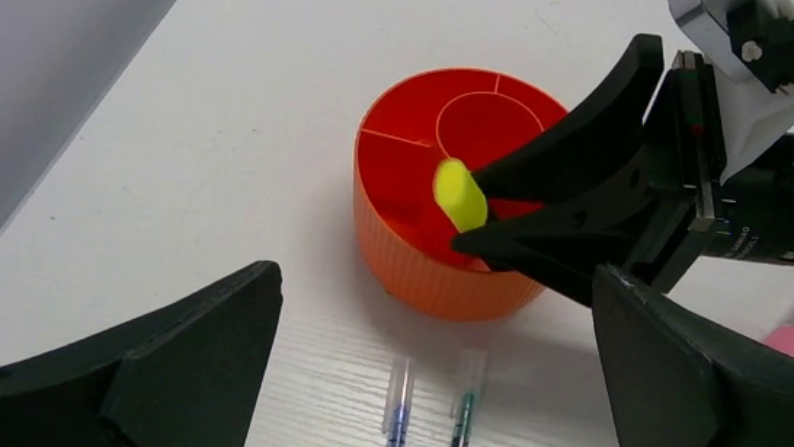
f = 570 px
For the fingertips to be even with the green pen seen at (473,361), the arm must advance 76 mm.
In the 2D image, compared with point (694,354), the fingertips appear higher.
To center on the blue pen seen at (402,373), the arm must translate left.
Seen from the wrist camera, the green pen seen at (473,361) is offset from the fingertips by 17 mm to the right.
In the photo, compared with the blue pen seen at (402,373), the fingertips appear higher.
